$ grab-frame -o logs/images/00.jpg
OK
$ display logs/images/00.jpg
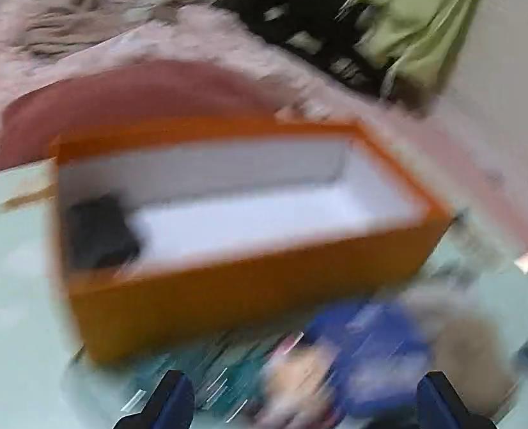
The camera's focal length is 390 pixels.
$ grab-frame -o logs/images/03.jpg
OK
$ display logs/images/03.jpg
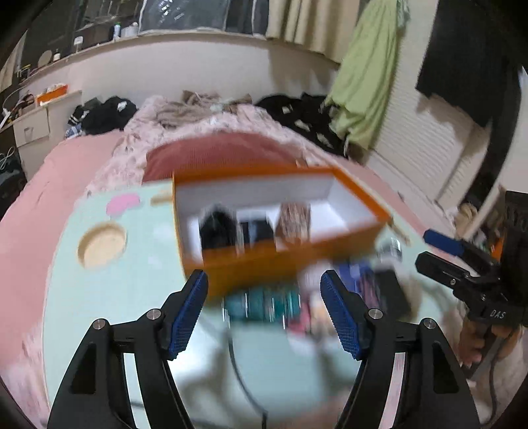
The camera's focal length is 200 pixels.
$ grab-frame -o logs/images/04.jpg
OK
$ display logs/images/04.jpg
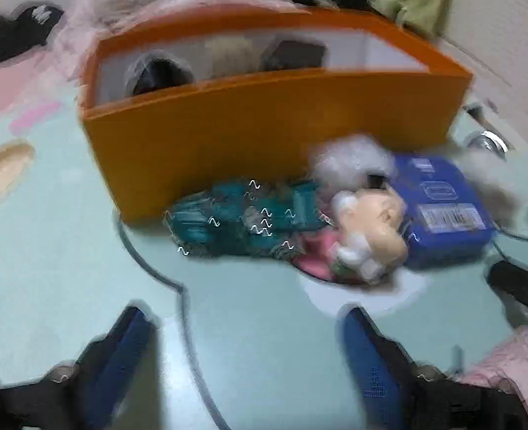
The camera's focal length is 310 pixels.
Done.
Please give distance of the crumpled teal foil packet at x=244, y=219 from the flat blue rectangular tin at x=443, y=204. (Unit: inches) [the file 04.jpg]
About 4.0 inches.

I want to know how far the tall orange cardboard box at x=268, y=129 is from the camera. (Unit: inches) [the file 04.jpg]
About 5.2 inches.

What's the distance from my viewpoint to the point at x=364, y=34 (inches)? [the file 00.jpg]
About 45.9 inches.

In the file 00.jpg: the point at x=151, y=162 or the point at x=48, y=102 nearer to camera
The point at x=151, y=162.

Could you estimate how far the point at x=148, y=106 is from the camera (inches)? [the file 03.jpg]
About 33.4 inches.

